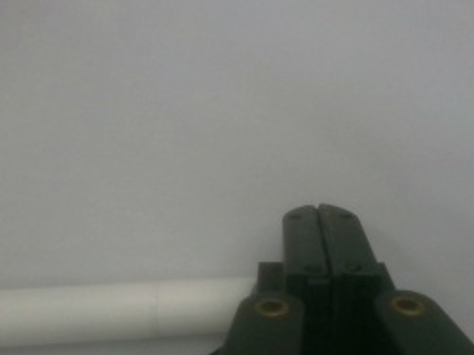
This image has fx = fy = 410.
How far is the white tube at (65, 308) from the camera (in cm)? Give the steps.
Real size ≈ 1.4 cm
Edges: (64, 287), (67, 342)
Size in pixels = √((67 - 64)² + (342 - 287)²) = 55 px
Depth = focal length · real size / size in pixels = 410 · 1.4 / 55 = 10.4 cm
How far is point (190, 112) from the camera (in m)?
0.135
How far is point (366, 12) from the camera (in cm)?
16.8
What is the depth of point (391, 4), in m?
0.172
